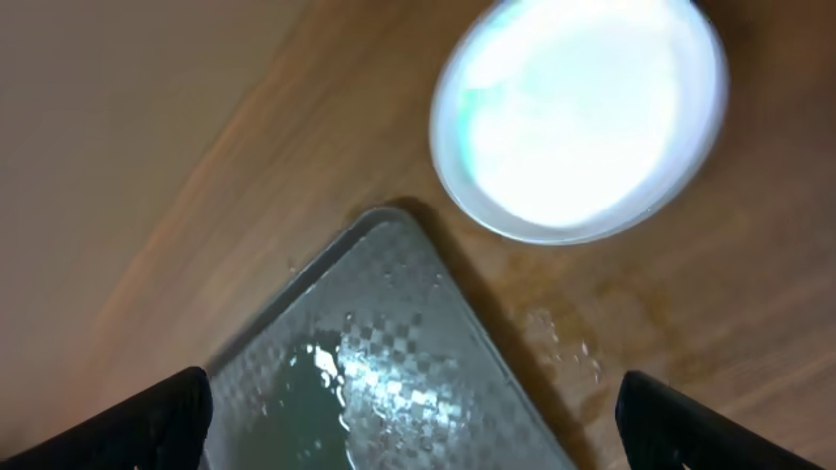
Along the line the hand is pointing, how far ahead of the fingertips does the tray near [363, 383] lie? Say it as you would aloud.
Two hundred twenty millimetres.
does the gripper need to shift left to line up with the tray near [363, 383]
(yes/no)
Yes.
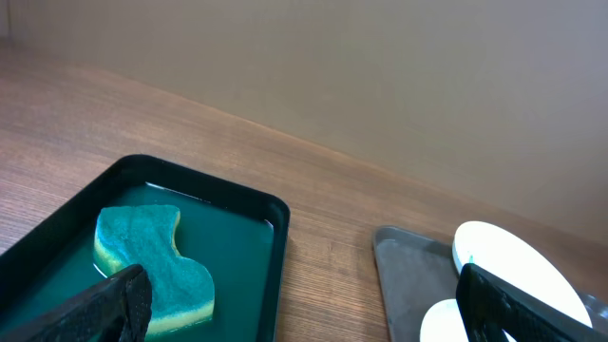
Along the line the hand is pointing, how far ahead of the fingertips does the green sponge near [136, 228] lie? Say it as you would aloud.
One hundred thirty-eight millimetres.
does the gripper need to shift left to line up with the green sponge near [136, 228]
(yes/no)
Yes.
